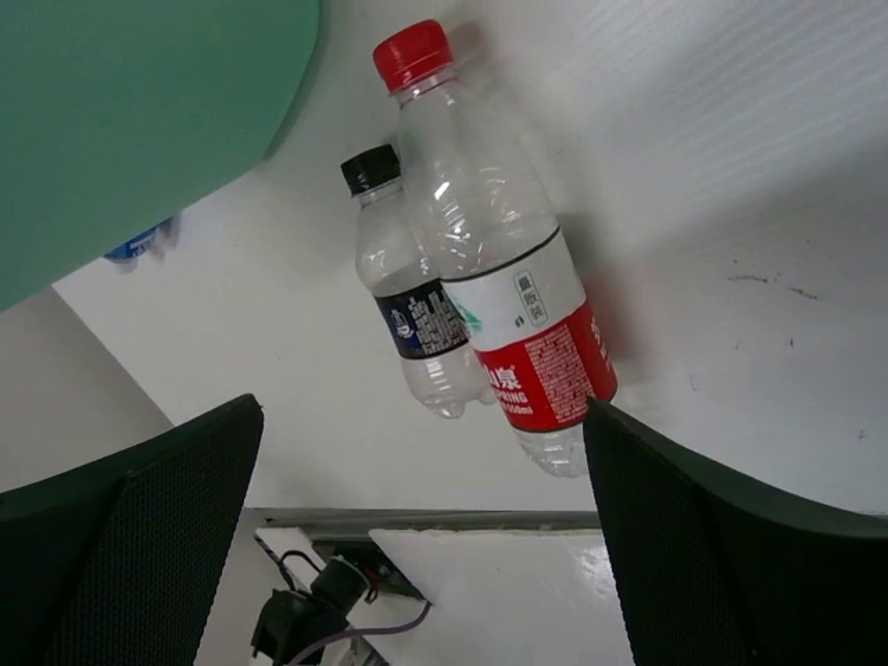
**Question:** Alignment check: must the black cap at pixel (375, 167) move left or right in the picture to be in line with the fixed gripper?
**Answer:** Right.

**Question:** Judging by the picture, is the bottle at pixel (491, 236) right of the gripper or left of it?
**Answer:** Right.

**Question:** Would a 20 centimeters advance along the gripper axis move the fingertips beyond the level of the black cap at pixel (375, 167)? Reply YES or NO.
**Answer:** YES.

